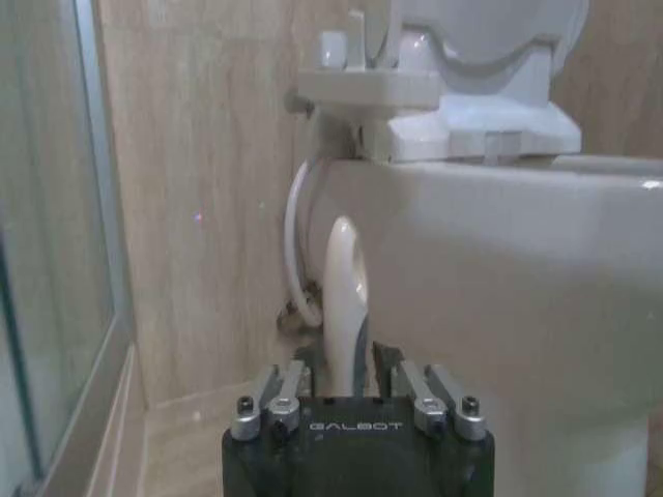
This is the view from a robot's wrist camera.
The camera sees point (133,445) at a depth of 0.468 m.
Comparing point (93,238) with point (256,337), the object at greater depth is point (256,337).
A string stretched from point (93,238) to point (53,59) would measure 0.189 m.
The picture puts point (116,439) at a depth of 0.421 m.
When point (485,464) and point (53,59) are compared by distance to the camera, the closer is point (485,464).
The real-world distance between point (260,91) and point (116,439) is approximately 0.541 m.
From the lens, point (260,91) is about 0.717 m away.
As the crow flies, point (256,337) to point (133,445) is 0.317 m.
